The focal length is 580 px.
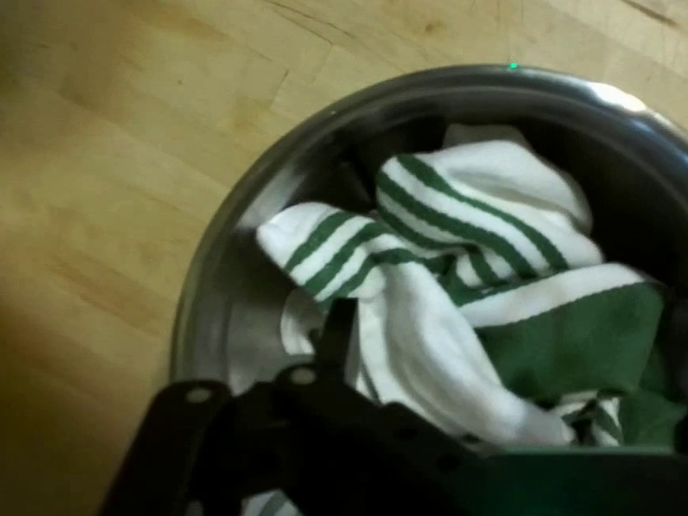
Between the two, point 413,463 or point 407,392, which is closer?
point 413,463

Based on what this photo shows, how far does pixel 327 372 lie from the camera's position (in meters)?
0.119

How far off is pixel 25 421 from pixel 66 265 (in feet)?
0.301

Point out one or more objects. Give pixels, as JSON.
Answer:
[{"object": "green-and-white striped towel", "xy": [566, 345]}, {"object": "smaller silver bowl", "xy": [237, 322]}]

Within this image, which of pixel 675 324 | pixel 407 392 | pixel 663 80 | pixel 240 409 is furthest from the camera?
pixel 663 80

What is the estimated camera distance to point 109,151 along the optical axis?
329 millimetres

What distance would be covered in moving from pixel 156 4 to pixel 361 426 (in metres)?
0.297

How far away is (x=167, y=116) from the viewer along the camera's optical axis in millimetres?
323

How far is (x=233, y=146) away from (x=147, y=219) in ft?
0.203

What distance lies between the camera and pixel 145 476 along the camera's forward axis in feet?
0.298

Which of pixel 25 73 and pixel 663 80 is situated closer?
pixel 663 80

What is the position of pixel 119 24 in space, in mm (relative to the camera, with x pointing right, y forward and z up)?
(-118, 324, 124)

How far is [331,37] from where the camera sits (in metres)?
0.308

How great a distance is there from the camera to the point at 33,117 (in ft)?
1.096

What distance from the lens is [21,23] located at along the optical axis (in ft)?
1.088

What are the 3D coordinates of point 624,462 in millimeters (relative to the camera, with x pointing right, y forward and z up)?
(45, 89, -33)

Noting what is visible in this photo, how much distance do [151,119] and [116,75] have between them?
0.030 m

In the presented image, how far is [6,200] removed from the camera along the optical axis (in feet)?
1.113
